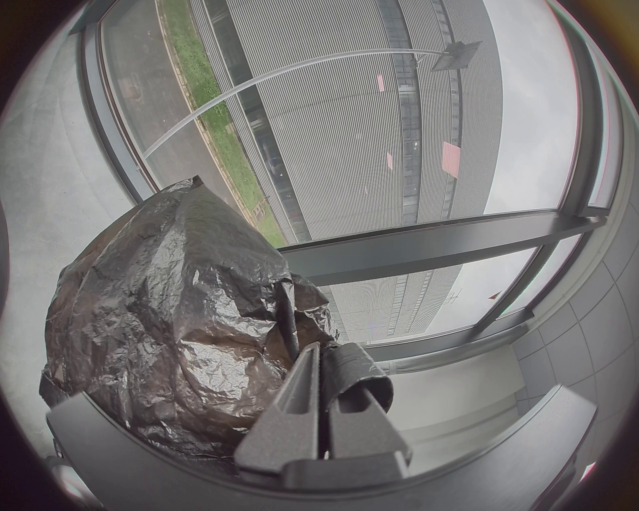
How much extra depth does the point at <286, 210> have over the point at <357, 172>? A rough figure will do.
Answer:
roughly 104mm
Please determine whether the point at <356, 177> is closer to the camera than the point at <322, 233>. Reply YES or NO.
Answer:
YES
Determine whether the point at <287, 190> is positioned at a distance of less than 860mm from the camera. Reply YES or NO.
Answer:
YES
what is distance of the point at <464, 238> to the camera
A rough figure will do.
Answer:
roughly 512mm
